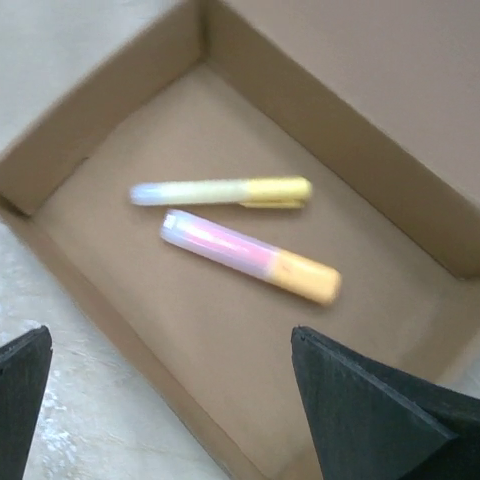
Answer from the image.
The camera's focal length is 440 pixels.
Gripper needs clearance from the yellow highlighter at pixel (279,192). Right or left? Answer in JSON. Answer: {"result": "left"}
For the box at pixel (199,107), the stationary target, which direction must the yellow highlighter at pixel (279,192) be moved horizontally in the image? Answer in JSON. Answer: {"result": "left"}
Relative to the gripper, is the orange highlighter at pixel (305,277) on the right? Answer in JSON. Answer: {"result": true}
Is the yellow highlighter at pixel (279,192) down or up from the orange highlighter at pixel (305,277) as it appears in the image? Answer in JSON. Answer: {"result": "up"}
